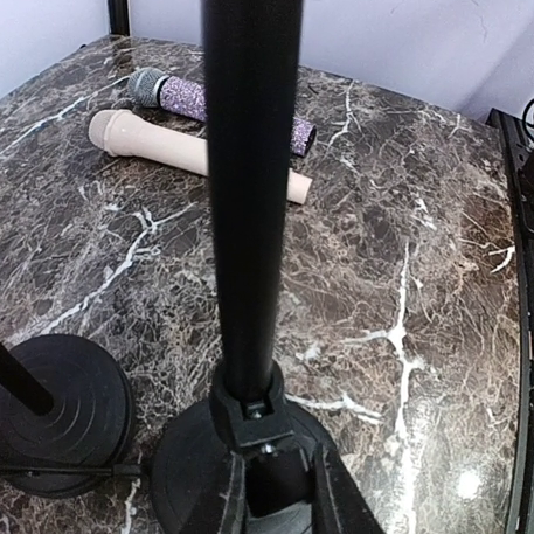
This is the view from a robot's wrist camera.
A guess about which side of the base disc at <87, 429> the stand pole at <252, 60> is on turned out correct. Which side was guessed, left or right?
right

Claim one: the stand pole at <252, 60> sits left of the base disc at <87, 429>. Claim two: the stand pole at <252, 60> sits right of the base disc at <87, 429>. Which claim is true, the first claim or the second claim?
the second claim

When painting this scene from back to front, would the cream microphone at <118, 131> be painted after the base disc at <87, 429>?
no

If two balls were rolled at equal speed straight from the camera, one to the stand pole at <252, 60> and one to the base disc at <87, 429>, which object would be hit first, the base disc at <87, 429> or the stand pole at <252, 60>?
the stand pole

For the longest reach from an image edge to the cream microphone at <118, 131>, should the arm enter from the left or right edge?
right

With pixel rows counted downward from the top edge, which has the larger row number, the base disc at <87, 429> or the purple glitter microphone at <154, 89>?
the base disc

